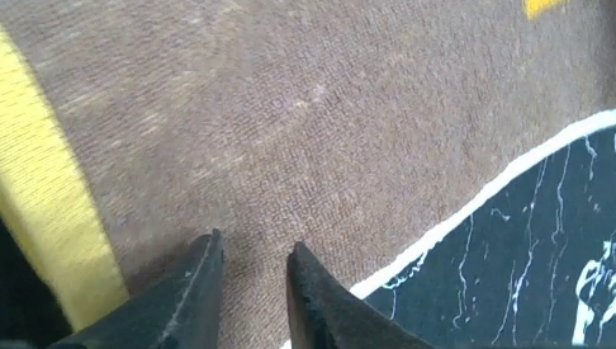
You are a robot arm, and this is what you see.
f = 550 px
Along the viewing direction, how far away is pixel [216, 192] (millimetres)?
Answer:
152
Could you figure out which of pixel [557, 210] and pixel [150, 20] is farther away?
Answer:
pixel [557, 210]
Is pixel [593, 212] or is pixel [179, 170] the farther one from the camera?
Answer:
pixel [593, 212]
